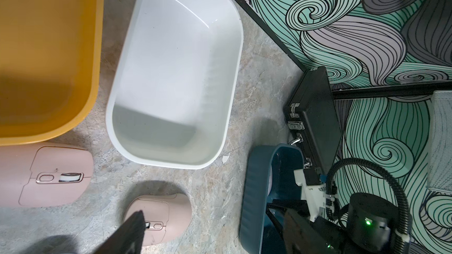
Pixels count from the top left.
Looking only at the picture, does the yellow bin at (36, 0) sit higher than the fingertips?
Yes.

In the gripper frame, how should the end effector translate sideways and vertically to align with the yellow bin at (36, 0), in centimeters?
Left: 17.9 cm and up: 10.8 cm.

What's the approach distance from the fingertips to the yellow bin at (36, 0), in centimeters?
Roughly 14.5 cm.

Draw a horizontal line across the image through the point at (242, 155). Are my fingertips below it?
Yes.

